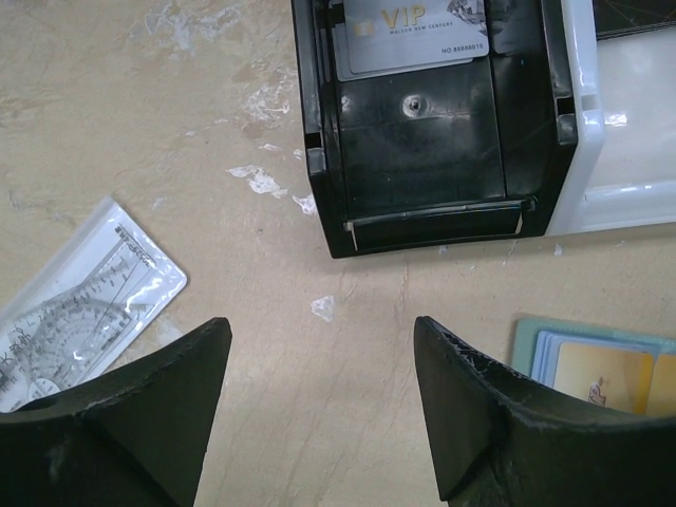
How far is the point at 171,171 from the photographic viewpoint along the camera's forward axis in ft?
0.91

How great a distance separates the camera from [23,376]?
0.937 ft

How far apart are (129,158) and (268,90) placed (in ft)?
0.35

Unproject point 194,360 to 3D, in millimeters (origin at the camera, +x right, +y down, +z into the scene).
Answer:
(-40, 28, 110)

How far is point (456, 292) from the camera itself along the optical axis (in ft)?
0.86

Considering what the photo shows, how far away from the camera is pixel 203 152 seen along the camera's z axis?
275 mm

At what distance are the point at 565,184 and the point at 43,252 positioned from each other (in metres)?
0.33

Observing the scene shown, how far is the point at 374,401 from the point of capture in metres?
0.27

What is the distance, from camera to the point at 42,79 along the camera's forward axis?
28.6 centimetres

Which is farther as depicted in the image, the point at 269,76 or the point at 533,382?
the point at 269,76

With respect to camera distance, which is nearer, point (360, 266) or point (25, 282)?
point (360, 266)

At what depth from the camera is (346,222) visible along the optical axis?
0.22 metres

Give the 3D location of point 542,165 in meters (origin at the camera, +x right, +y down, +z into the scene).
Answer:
(0.096, -0.044, 0.196)

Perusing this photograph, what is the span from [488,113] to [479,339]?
0.464ft

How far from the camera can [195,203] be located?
0.28 m

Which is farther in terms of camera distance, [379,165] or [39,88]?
[39,88]

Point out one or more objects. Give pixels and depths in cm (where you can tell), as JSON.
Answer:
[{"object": "clear packet", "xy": [85, 305]}, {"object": "grey VIP card", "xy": [413, 33], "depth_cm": 25.3}, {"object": "credit cards", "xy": [603, 375], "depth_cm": 25.2}]

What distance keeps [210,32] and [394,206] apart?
170mm
